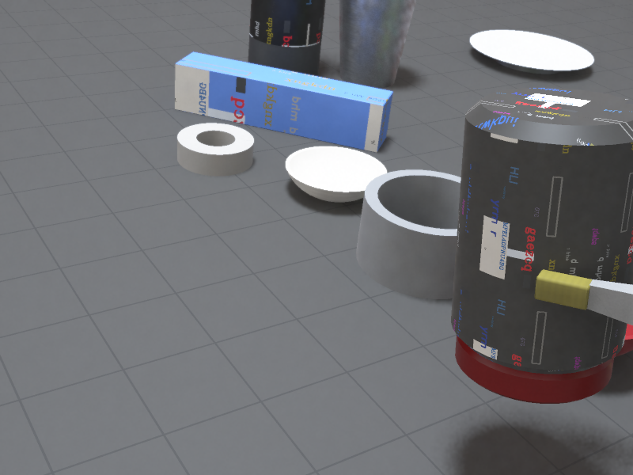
How far back from the lens is the bowl near x=333, y=172? Round it.

0.68m.

Verify: the box near x=283, y=100 has smaller depth from the camera than the jar near x=532, y=222.

No.

From this vantage point, how far off is the surface at x=532, y=91? Round it.

0.36m.

How far is the bowl near x=333, y=172 from the box near x=283, y=100? Round it.

0.10m.

Depth of the surface at x=299, y=337 minus depth of the surface at x=526, y=222? Round it.

0.17m.

Checking: how far is the surface at x=84, y=152 from my camera right now? Round it.

0.68m.

What depth does the camera see the surface at x=486, y=463 at? Round it.

0.42m.

